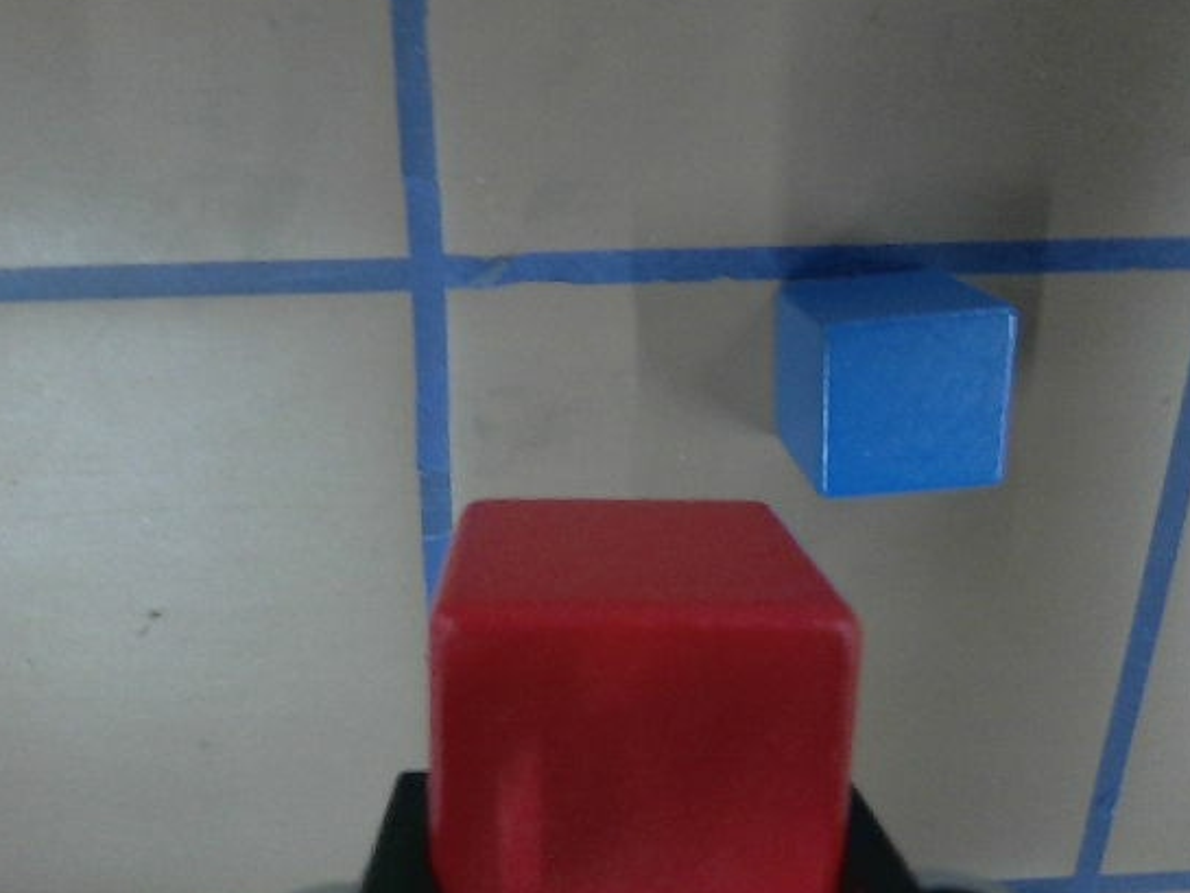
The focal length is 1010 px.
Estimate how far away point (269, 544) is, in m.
0.322
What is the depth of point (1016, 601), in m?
0.339
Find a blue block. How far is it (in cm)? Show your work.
Position in the image: (894, 363)
Opposite edges: (779, 388), (1012, 379)
Span in pixels = √((1012 - 779)² + (388 - 379)²) = 233 px
Actual span ≈ 6.3 cm
Depth = focal length × actual span / span in pixels = 1010 × 6.3 / 233 = 27.3 cm
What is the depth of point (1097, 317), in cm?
30.5
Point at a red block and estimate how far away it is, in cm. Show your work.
Position in the image: (647, 662)
Opposite edges: (433, 737), (848, 742)
Span in pixels = √((848 - 433)² + (742 - 737)²) = 415 px
Actual span ≈ 4.8 cm
Depth = focal length × actual span / span in pixels = 1010 × 4.8 / 415 = 11.7 cm
